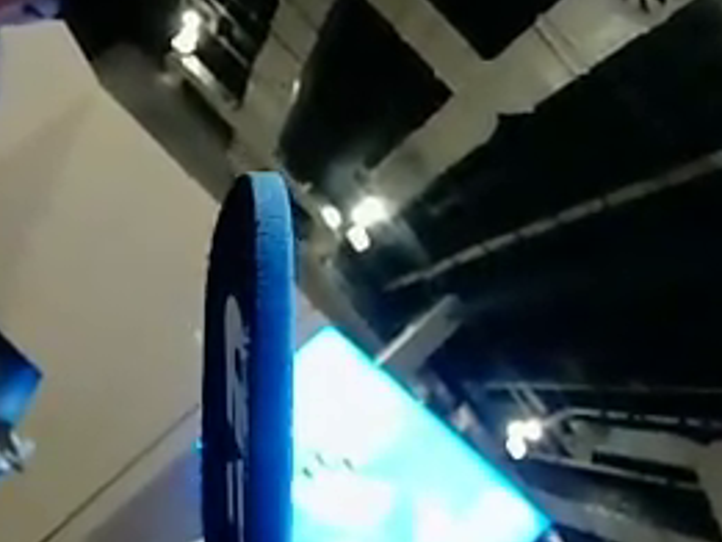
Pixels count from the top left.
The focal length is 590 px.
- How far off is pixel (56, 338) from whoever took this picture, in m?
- ~2.10 m
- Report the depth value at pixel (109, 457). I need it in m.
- ~2.01 m
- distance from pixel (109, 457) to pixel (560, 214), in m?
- ~4.39 m
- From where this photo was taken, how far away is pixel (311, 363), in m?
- ~1.97 m
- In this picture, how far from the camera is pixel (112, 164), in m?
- ~2.37 m
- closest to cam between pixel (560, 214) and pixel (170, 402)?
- Pixel (170, 402)
